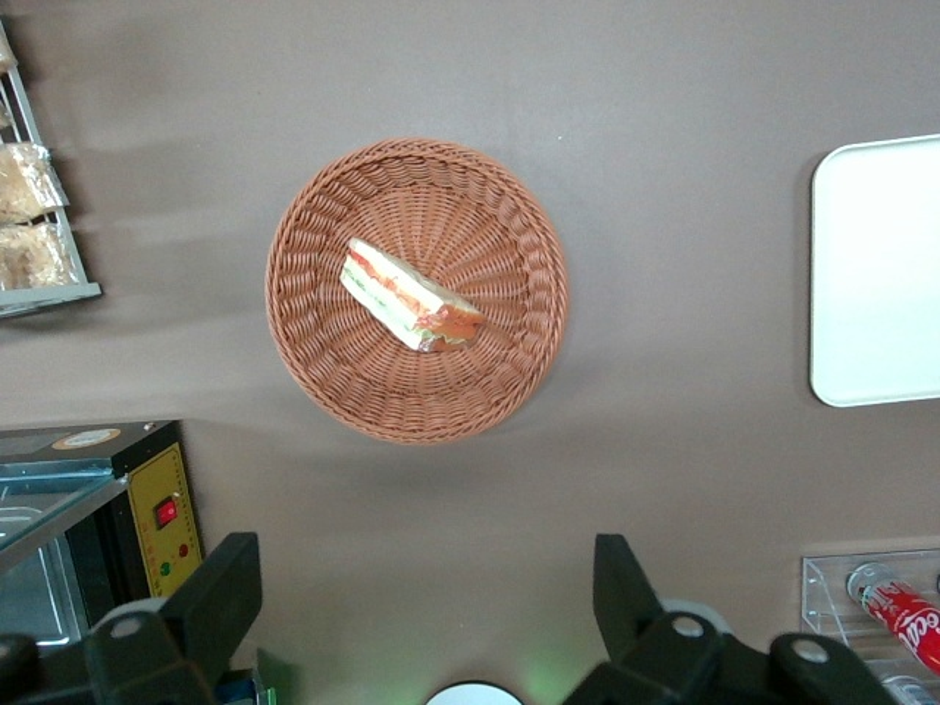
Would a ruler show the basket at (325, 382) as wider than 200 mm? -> yep
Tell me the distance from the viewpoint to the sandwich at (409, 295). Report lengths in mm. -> 494 mm
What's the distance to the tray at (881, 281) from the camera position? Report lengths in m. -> 0.579 m
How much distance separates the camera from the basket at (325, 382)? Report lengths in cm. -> 58.3 cm
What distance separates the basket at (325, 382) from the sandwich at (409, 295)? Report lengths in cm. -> 15.2 cm
